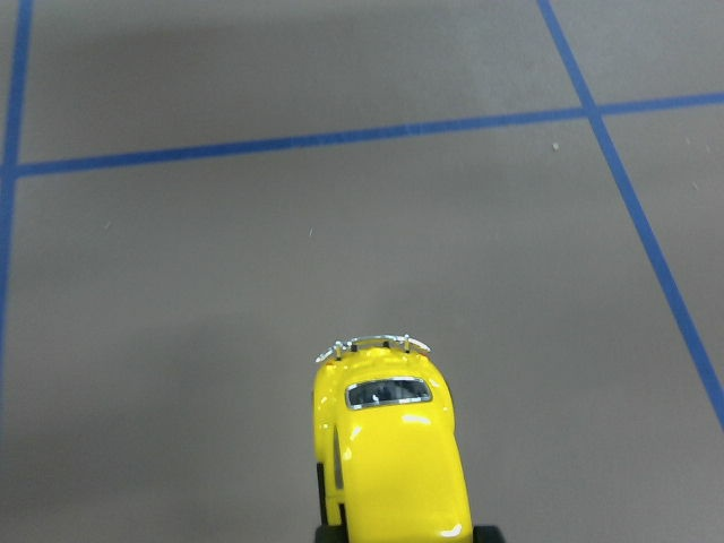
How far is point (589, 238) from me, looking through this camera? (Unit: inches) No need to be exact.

roughly 13 inches

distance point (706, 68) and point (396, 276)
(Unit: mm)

roughly 302 millimetres

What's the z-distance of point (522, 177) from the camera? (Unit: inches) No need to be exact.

roughly 14 inches

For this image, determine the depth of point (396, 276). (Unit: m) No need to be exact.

roughly 0.32 metres

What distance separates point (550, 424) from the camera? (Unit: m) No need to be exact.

roughly 0.29 metres

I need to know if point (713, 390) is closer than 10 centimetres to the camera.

no

